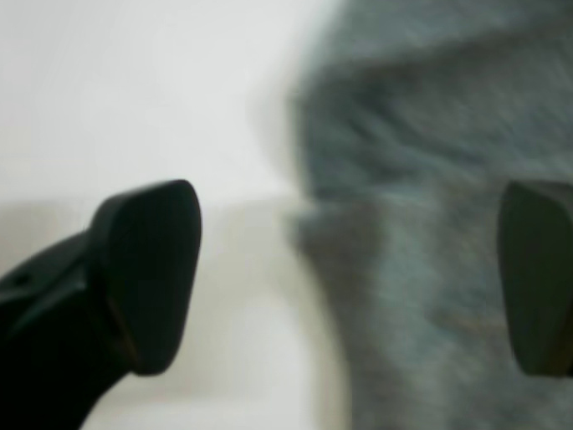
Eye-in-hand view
Camera distance of the spot at pixel (336, 307)? Use a full sentence.
=> The scene depth at the spot at pixel (336, 307) is 18.8 cm.
The spot at pixel (525, 281) and the spot at pixel (498, 352): which one is nearer to the camera? Use a full sentence.
=> Weighing the spot at pixel (525, 281) against the spot at pixel (498, 352) for camera distance, the nearer is the spot at pixel (525, 281).
Is the spot at pixel (509, 96) in excess of 30 cm from the lens? (Y/N)
=> N
How much is the distance from the spot at pixel (498, 352) to the spot at pixel (525, 281)? Use a full sentence.
=> distance from the spot at pixel (498, 352) to the spot at pixel (525, 281) is roughly 10.2 cm
The spot at pixel (509, 96) from the spot at pixel (304, 394), distance? Use a full sentence.
=> The vector from the spot at pixel (509, 96) to the spot at pixel (304, 394) has a length of 15.1 cm.
